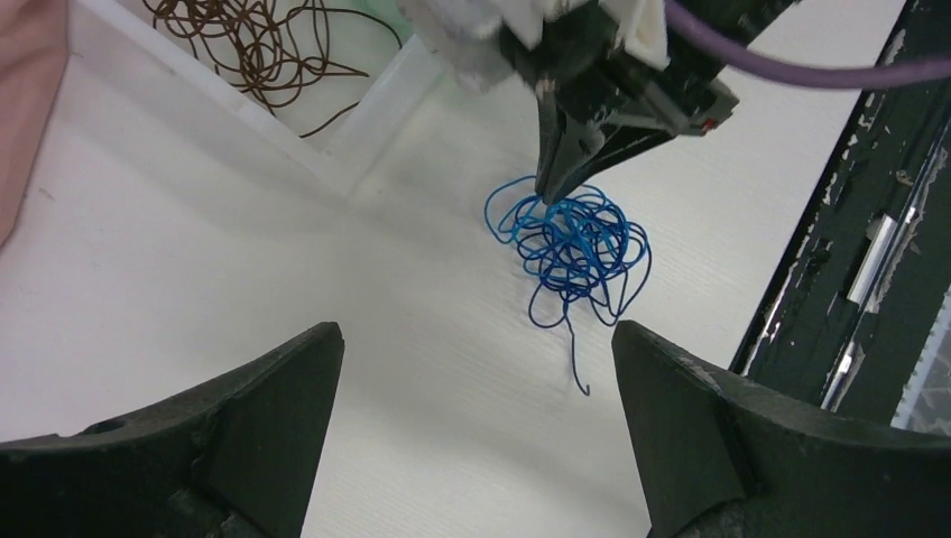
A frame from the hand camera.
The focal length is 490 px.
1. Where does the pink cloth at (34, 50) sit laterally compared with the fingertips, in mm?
left: 257
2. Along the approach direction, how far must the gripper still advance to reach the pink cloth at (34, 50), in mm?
198
